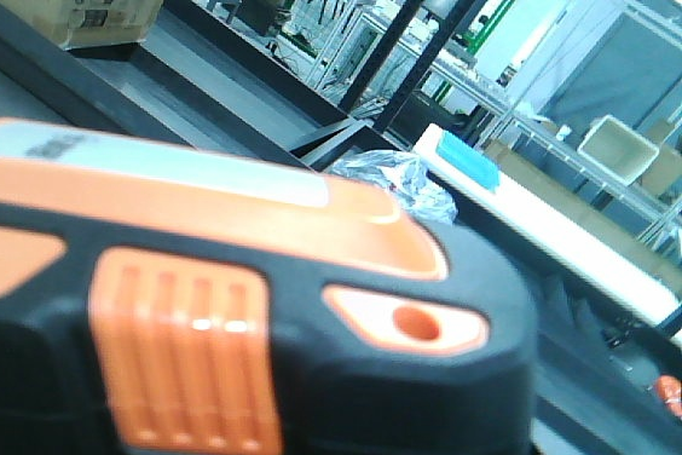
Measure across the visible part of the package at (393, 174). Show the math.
Physical span ≈ 28.9 cm
Opposite edges: (357, 154), (456, 209)
Span in the image = sqrt((456 - 357)^2 + (209 - 154)^2) = 113 px
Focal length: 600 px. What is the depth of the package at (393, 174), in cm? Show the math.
Depth = focal length * physical span / span in the image = 600 * 28.9 / 113 = 153.5 cm
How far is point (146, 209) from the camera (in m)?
0.074
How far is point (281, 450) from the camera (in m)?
0.069
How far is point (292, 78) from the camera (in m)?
1.705
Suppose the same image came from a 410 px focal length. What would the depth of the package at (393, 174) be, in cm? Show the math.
Depth = focal length * physical span / span in the image = 410 * 28.9 / 113 = 104.9 cm
